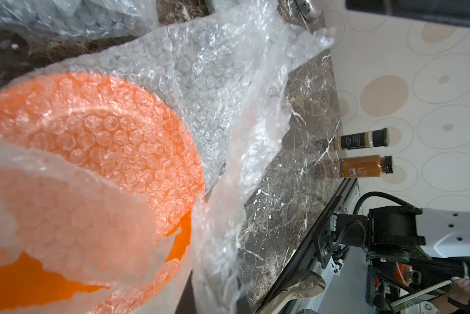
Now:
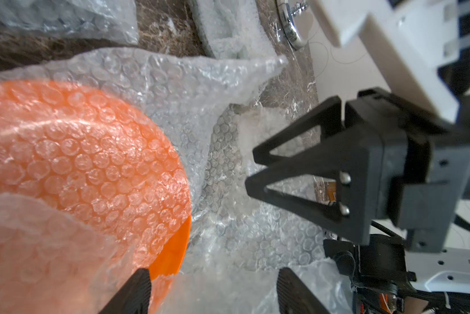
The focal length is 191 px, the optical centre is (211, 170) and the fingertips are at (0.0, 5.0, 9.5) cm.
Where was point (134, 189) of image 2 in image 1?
[160, 166]
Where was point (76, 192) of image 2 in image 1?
[114, 163]
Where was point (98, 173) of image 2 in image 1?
[132, 148]
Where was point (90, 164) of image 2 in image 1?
[126, 139]
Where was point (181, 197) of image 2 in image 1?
[199, 178]
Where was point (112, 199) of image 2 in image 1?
[141, 172]
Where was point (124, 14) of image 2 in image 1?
[147, 11]
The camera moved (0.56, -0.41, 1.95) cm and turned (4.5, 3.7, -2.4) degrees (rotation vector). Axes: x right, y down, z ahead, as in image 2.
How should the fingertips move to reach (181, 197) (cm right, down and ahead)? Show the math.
Same point in image 1: (199, 178)
Lens distortion: small, but non-square pixels can throw off triangulation
Estimated depth ≈ 16.1 cm
Right of the camera ≈ -2.5 cm
Down from the camera ≈ 2.1 cm
From the fingertips = (right, down, depth) - fingertips = (-2.5, 2.1, 16.1) - (0.0, 5.0, 9.5) = (-2.5, -2.9, 6.6) cm
If I closed now, would that point be between the fingertips? no
